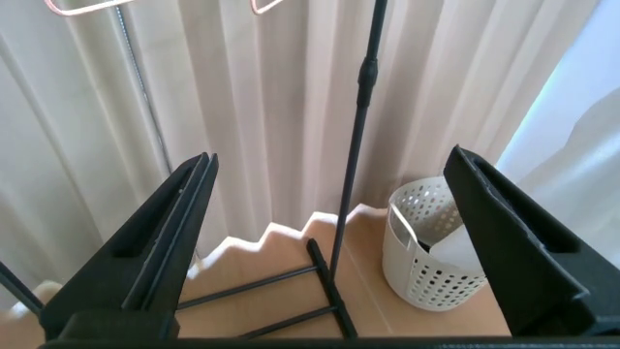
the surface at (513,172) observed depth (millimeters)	1439
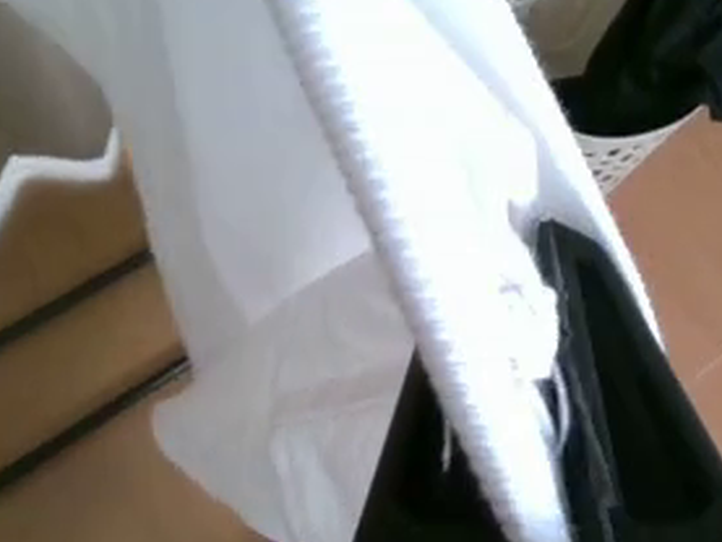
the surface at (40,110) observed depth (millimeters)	1166
